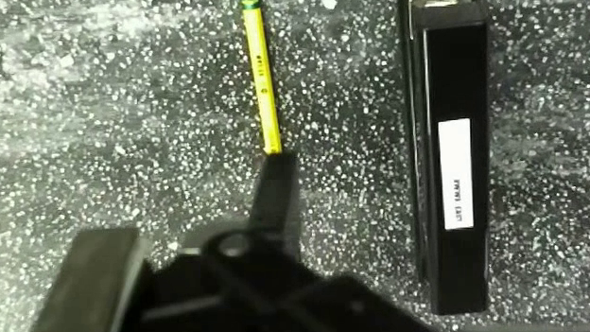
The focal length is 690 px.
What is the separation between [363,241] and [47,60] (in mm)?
177

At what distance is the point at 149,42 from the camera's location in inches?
12.67

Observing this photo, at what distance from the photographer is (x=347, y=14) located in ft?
0.999

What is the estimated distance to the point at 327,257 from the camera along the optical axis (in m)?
0.118

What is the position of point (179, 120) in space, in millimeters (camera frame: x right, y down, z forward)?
(-55, -22, 341)

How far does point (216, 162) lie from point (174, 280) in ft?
0.784

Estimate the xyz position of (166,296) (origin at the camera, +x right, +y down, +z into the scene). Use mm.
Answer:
(-19, 20, 111)

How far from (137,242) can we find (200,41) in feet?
0.701

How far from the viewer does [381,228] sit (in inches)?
14.22

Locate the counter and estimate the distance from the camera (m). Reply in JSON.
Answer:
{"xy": [26, 141], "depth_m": 0.355}

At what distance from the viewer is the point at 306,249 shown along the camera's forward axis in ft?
0.396

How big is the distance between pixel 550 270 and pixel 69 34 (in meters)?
0.268

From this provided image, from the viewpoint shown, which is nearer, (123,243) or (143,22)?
(123,243)

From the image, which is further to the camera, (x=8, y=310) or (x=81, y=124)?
(x=8, y=310)

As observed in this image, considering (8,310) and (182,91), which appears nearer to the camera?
(182,91)

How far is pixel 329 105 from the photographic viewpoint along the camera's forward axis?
32.8 centimetres

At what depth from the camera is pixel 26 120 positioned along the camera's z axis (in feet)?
1.143

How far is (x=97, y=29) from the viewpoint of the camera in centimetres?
32.1
